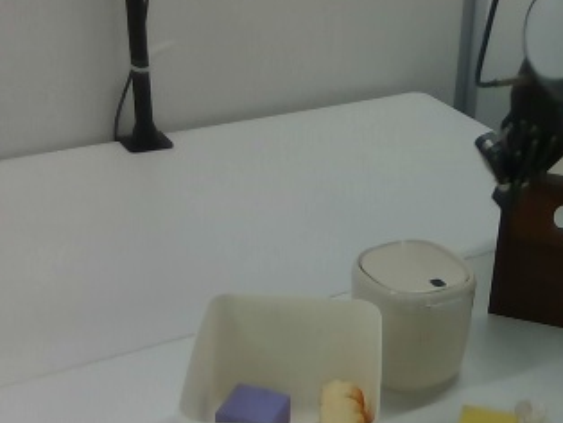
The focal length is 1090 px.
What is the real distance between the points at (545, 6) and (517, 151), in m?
0.251
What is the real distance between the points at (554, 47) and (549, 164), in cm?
29.3
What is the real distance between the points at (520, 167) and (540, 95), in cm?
9.4
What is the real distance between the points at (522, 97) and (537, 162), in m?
0.089
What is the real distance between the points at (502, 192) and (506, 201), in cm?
1.3
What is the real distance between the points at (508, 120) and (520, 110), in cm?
2.3
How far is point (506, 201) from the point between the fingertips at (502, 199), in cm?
1.6
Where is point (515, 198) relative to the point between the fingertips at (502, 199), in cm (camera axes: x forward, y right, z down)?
-1.1, 1.3, 0.0
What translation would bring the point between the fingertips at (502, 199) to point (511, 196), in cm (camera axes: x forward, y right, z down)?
-1.7, 0.9, -0.1
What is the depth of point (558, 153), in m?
1.133
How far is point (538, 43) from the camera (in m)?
0.862
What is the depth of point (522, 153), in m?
1.096
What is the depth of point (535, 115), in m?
1.045
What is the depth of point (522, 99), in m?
1.045
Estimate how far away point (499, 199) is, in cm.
115.1
